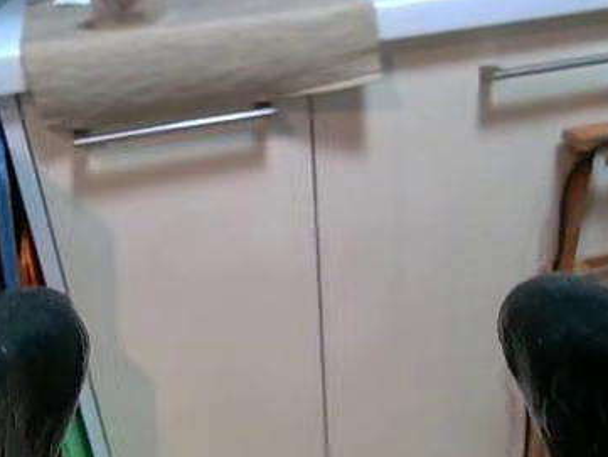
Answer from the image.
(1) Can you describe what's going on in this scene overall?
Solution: The camera faces a pair of pale cabinet doors with metal bar handles beneath a light countertop. A brown, paper-like sheet drapes over the counter's edge on the left, and part of a brown wooden object shows at the right. Two dark gripper fingers frame the view at the bottom.
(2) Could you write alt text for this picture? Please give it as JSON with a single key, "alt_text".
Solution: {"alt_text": "Slightly blurry view of pale cabinet doors with metal bar handles, with brown paper-like material hanging over the edge of the countertop above."}
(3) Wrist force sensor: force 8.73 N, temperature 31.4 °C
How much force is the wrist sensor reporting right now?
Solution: The wrist sensor is reporting a force of 8.73 N.
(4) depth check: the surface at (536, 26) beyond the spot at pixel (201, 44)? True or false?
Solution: True
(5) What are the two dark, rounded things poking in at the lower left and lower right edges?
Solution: They look like the fingers of the gripper that the camera is mounted on.
